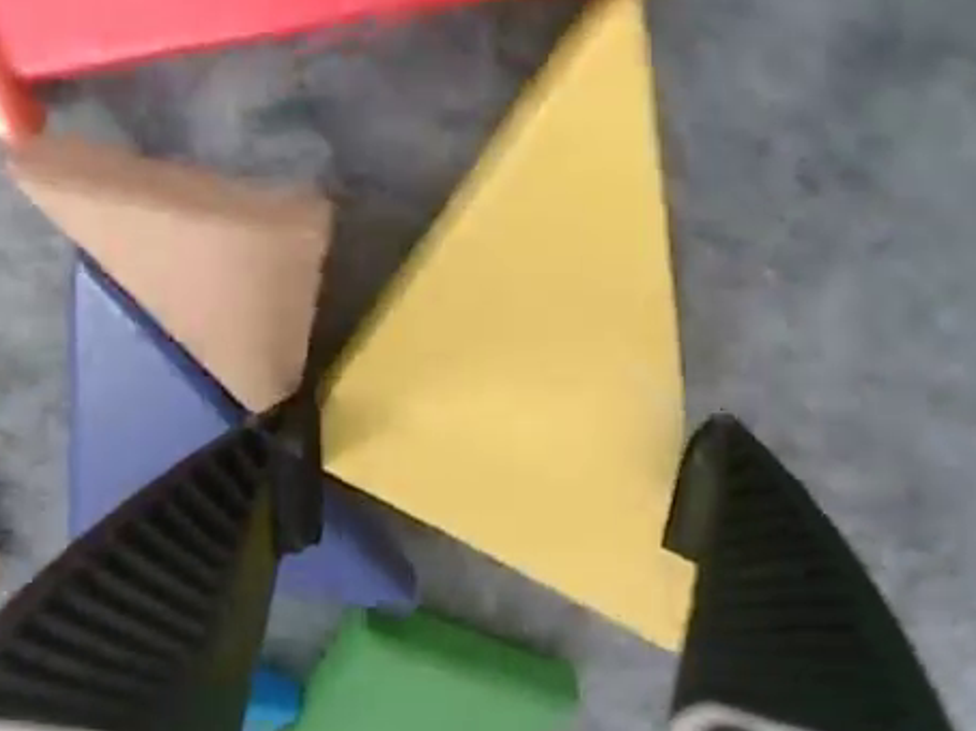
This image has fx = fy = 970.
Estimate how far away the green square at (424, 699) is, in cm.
14.4
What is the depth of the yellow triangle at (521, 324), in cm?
11.2
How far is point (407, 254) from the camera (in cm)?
11.9
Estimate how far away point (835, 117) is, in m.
0.107
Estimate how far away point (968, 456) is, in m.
0.127
